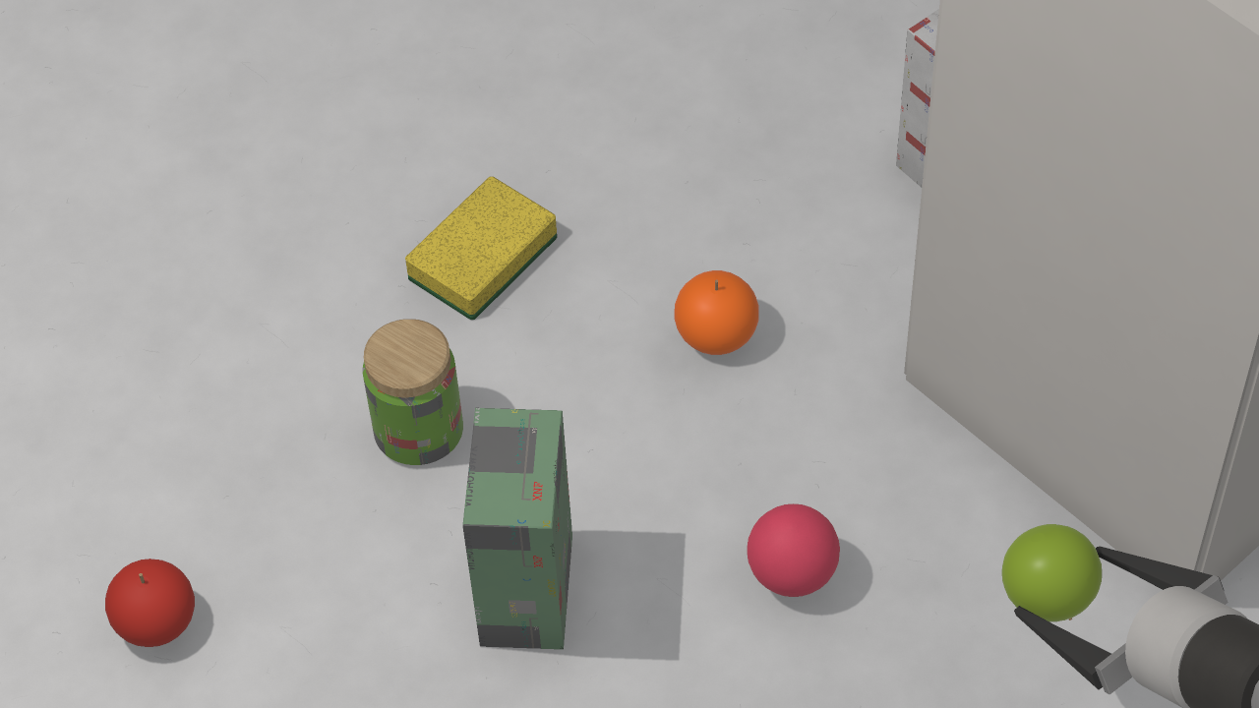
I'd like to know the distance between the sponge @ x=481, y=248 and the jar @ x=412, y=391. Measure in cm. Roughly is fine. 20 centimeters
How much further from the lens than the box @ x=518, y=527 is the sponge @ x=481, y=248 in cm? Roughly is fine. 31 centimeters
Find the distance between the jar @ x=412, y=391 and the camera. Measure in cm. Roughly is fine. 198 centimeters
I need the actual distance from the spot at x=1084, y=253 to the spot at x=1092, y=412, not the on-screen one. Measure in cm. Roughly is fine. 16 centimeters
